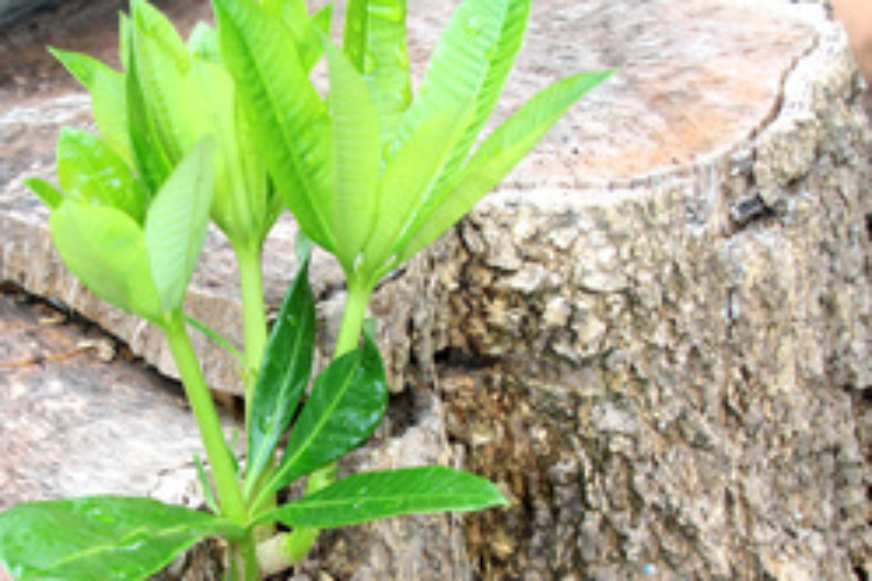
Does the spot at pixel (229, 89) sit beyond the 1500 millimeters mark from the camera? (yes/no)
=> no
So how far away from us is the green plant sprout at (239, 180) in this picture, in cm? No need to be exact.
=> roughly 94 centimeters
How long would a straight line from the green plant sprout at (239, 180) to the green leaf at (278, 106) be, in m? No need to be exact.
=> roughly 0.04 meters
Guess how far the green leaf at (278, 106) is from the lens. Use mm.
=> roughly 916 millimeters
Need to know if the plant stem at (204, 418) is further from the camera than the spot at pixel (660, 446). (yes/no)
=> no
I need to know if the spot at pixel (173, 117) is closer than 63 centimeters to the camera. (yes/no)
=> no
